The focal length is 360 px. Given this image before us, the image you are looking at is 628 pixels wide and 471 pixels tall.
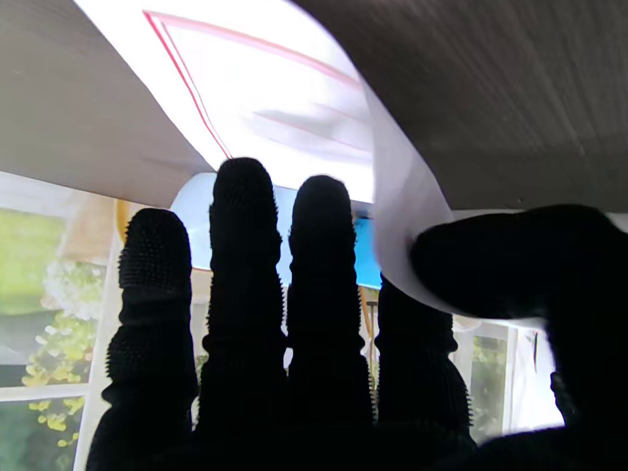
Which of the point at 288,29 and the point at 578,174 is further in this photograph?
the point at 578,174

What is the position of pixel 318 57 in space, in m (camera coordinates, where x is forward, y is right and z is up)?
(0.086, 0.001, 0.043)

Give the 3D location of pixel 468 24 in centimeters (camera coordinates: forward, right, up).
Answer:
(6.9, 2.9, 4.0)

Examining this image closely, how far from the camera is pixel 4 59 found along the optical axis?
0.341 ft

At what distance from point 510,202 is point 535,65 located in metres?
0.125

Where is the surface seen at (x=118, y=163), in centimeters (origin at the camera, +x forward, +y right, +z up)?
(22.7, -12.8, 4.7)

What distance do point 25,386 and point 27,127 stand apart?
319mm

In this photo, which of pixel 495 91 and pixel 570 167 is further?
pixel 570 167

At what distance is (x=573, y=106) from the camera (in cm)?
9.3

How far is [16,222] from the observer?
1.184 feet

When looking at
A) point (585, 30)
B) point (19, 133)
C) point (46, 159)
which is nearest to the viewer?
point (585, 30)

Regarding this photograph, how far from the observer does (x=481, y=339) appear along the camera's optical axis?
3.321 feet

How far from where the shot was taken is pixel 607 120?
97 millimetres

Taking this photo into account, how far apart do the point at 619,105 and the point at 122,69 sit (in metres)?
0.133

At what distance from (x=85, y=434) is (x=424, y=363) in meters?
0.444

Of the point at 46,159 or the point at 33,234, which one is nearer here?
the point at 46,159

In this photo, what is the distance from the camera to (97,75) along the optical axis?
0.352 ft

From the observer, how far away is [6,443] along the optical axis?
0.341m

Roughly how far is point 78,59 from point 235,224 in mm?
67

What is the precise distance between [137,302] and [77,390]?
1.299ft

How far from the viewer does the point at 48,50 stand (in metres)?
0.095

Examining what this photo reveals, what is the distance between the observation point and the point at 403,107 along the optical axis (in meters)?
0.105

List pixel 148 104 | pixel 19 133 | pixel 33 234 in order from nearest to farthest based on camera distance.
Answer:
pixel 148 104 → pixel 19 133 → pixel 33 234
